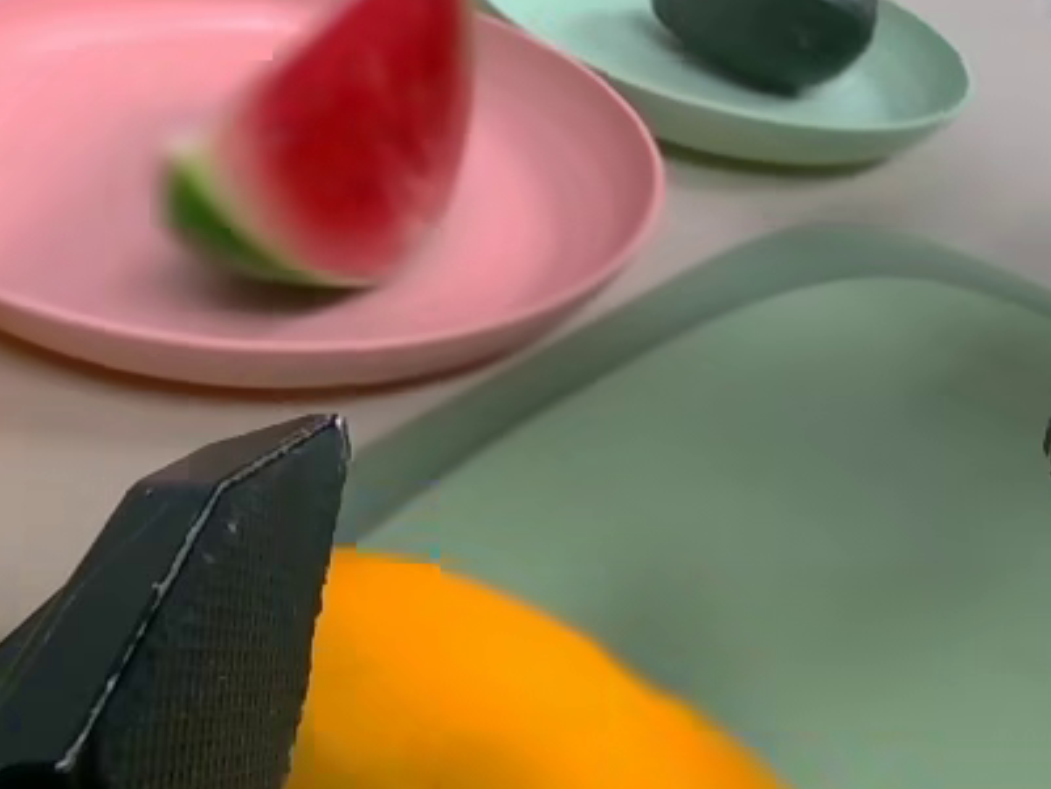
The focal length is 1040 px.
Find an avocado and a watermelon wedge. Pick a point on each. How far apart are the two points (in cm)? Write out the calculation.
Avocado: at (774, 6), depth ≈ 37.4 cm
Watermelon wedge: at (326, 176), depth ≈ 22.6 cm
Offset in the image plane ≈ 15.1 cm
Depth offset = 37.4 − 22.6 = 14.8 cm
Distance = √(offset in the image plane² + depth offset²) = √(15.1² + 14.8²) = 21.1 cm
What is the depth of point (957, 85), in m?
0.398
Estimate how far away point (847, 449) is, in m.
0.233
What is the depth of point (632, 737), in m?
0.128
